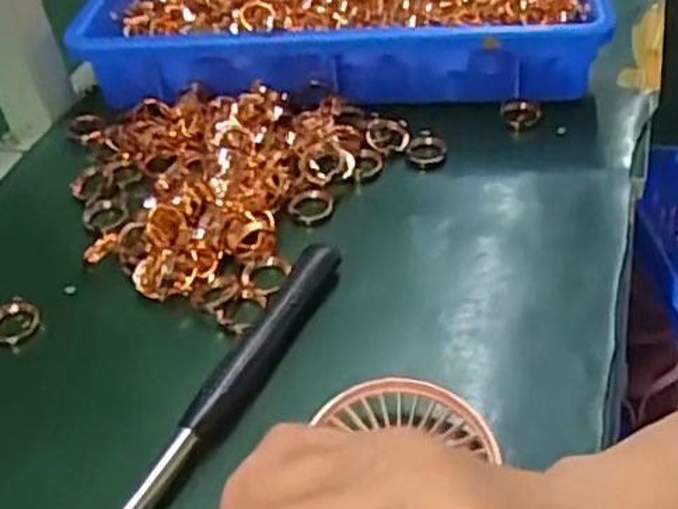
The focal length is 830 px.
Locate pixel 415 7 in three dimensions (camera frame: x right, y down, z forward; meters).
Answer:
(0.053, -0.172, 0.574)

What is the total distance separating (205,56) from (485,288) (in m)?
0.245

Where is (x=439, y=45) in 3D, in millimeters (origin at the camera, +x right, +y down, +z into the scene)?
(64, -134, 528)

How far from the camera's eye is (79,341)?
0.454 meters

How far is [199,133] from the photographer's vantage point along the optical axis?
0.540m

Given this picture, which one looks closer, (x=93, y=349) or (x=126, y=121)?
(x=93, y=349)

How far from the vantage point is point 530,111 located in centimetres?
55.2

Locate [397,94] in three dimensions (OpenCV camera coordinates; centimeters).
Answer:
(4.0, -11.0, 56.9)

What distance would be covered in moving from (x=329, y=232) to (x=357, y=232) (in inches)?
0.66

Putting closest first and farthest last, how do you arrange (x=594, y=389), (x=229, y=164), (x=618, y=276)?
(x=594, y=389) < (x=618, y=276) < (x=229, y=164)

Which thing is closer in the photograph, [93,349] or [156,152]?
[93,349]

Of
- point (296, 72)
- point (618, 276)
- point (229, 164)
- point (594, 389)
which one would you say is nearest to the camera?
point (594, 389)

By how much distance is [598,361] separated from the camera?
1.328ft

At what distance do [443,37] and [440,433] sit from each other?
0.843 feet

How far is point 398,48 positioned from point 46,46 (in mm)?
236

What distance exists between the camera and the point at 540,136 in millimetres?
544

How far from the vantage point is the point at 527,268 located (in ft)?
1.498

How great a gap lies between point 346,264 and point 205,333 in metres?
0.088

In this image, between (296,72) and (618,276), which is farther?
(296,72)

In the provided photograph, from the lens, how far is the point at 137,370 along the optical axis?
440 millimetres

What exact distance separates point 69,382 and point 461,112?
0.308 m

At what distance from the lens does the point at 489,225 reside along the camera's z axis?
483mm

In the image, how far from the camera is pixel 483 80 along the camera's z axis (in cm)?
55.4
